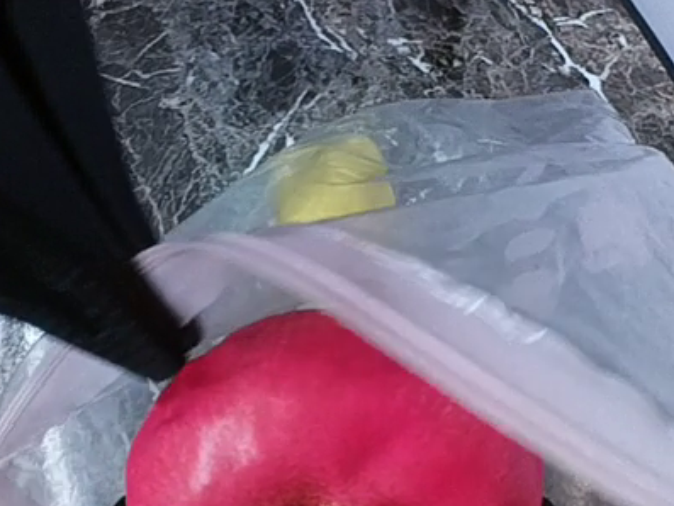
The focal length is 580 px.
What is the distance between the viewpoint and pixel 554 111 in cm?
42.0

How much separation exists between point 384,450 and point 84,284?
54 millimetres

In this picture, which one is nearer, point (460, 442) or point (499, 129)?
point (460, 442)

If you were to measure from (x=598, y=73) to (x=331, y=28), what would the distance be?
0.750ft

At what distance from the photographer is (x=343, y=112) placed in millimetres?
420

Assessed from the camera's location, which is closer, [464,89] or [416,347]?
[416,347]

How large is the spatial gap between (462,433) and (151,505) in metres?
0.046

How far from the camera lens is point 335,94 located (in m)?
0.426

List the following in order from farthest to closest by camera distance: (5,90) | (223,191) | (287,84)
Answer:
(287,84)
(223,191)
(5,90)

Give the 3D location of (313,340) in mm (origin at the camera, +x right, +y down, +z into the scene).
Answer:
(-3, 13, 83)

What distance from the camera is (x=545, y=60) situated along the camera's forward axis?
0.446 meters

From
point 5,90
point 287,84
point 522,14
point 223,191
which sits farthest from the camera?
point 522,14

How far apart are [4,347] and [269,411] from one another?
0.350 meters

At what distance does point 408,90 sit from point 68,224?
0.376 metres

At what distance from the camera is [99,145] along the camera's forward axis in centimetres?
9.1

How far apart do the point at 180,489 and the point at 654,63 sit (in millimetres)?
527

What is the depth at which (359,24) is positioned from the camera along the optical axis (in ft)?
1.483

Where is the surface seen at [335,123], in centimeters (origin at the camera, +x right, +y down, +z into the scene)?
(-0.1, -9.4, 41.5)

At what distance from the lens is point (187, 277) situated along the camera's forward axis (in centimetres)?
10.1

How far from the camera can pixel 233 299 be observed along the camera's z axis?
10.5 cm

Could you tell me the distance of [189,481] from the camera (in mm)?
75

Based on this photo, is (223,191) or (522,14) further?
(522,14)

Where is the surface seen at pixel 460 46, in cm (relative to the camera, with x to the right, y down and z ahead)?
(10.1, -16.8, 44.7)
